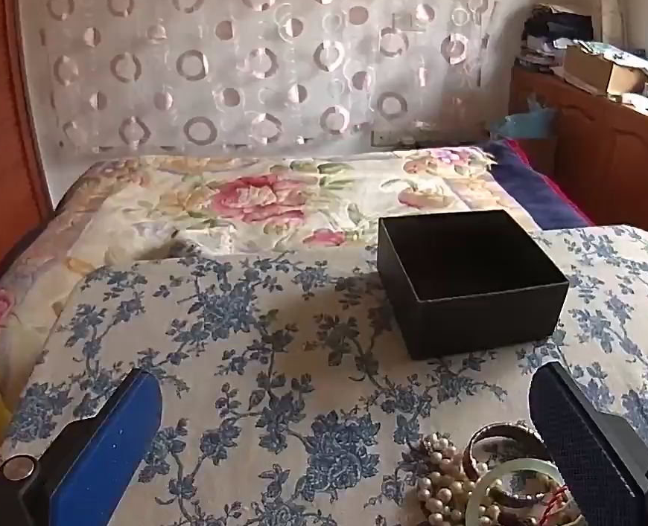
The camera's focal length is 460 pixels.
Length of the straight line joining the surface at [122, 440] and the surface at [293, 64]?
212.7 cm
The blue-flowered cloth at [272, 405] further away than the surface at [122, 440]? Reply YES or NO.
YES
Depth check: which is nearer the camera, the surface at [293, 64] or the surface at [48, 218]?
the surface at [48, 218]
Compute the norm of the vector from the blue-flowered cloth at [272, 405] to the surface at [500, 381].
16.5 cm
